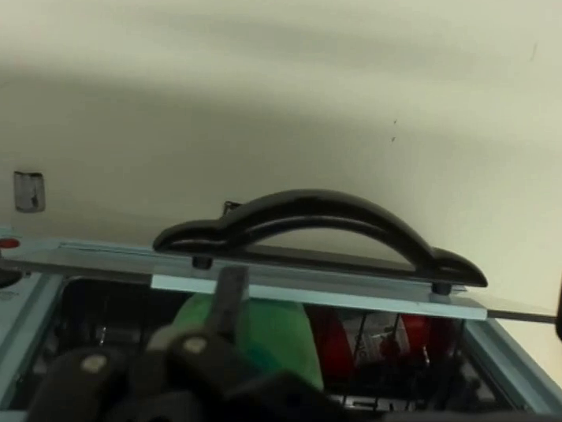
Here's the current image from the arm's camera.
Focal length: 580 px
Camera-to-spot at (273, 82) range?
Options: 196 mm | 373 mm

373 mm

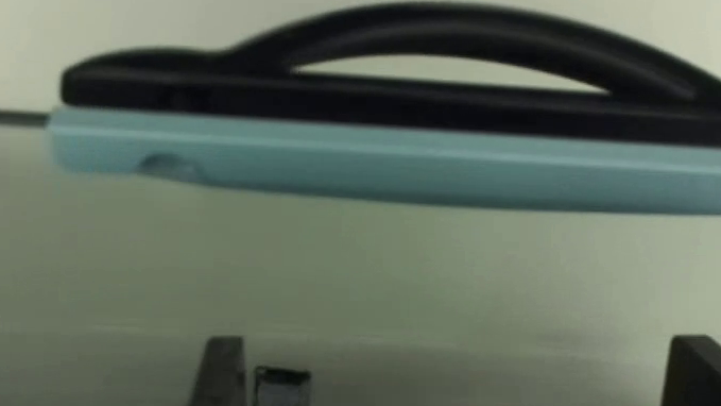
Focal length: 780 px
Camera-to-spot at (139, 241) range?
Options: 543 mm | 249 mm | 114 mm

249 mm

